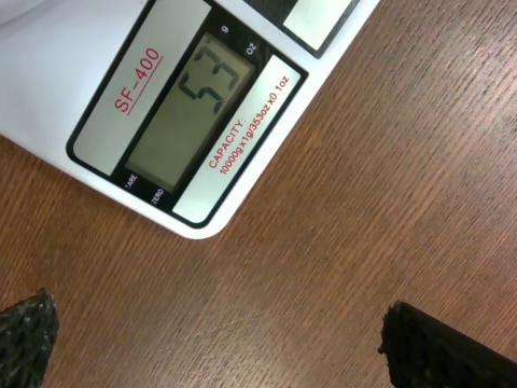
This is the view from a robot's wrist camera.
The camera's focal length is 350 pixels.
1. Would the NumPy slice img[:, img.shape[1] // 2:] include the part of the scale at (153, 92)?
A) yes B) no
B)
2. Is it true that the part of the scale at (153, 92) is anywhere but the right half of the image?
A) no B) yes
B)
